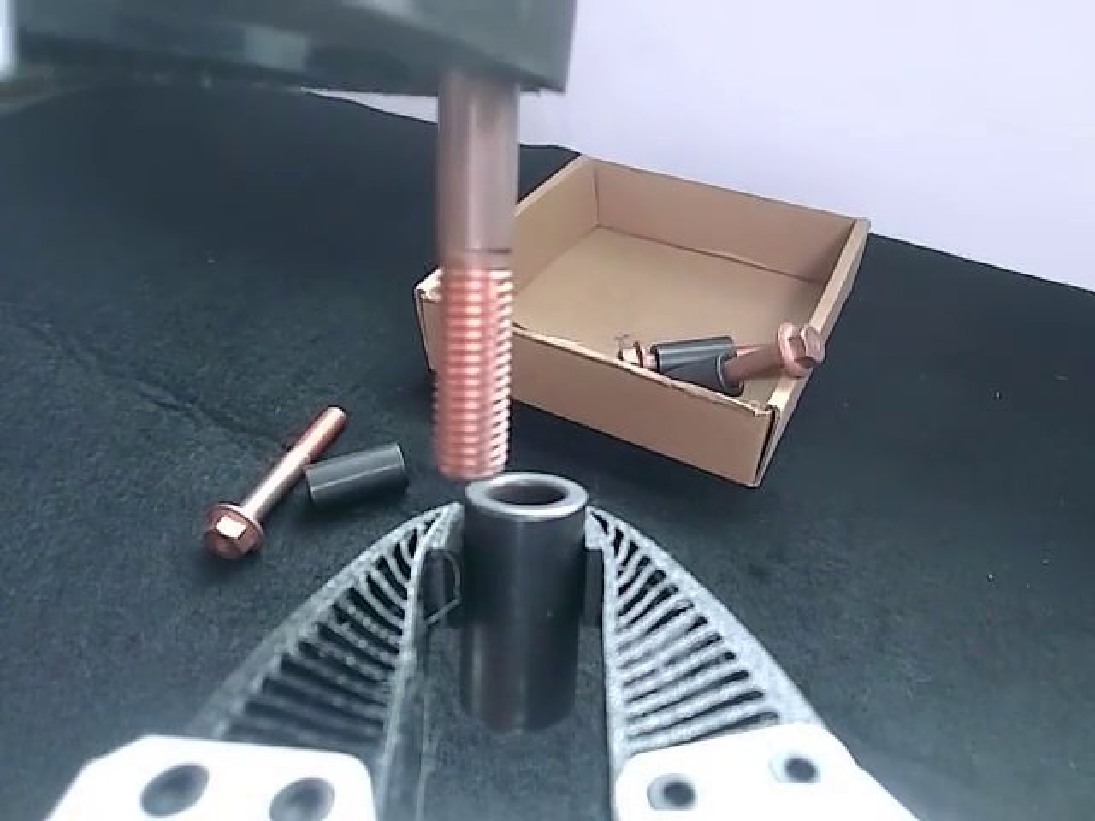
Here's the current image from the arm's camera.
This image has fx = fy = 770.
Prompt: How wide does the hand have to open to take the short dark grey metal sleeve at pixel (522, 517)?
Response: 18 mm

